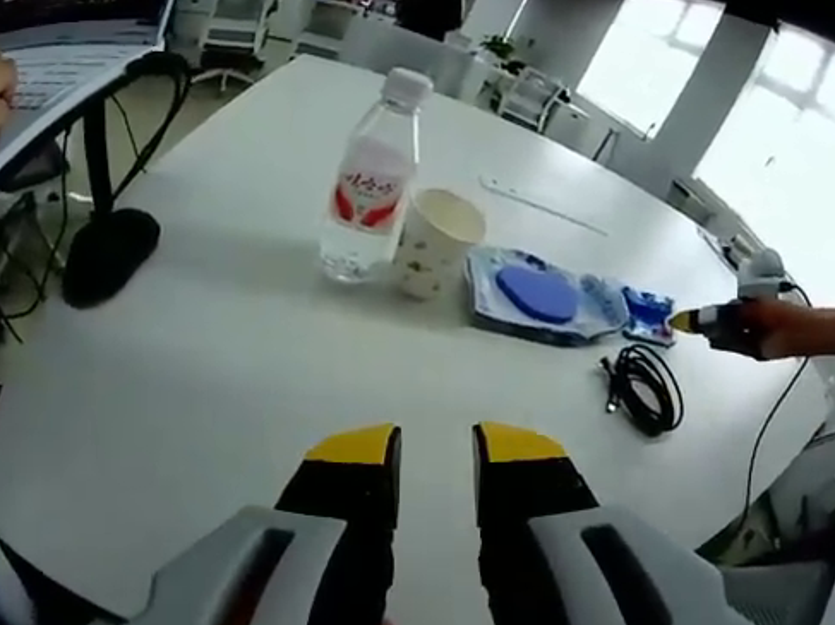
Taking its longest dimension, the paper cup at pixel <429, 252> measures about 9.6 cm.
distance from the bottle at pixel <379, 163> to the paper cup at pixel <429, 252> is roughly 8.2 cm
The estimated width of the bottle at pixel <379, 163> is 4.9 cm.
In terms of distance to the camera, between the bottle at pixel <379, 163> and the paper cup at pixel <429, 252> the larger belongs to the paper cup.
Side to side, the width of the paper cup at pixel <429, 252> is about 5.3 cm.
